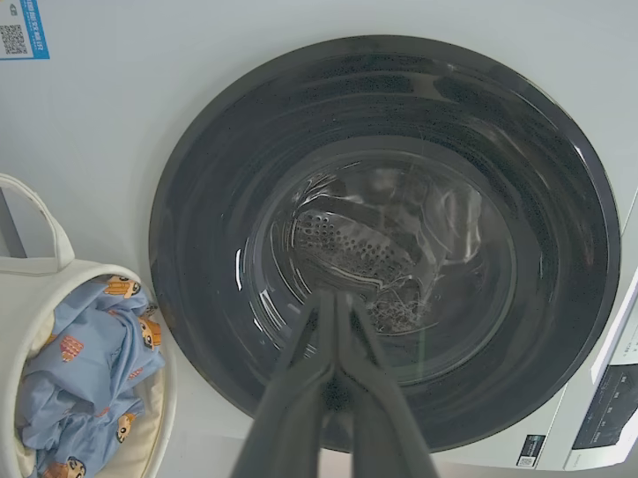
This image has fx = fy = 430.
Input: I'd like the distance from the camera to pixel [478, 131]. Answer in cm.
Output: 40
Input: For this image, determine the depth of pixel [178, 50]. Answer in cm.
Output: 43
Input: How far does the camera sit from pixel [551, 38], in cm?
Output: 36
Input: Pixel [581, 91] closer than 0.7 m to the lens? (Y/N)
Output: Y.
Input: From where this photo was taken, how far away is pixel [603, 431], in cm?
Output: 54
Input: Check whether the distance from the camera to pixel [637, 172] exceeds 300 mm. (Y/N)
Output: Y.
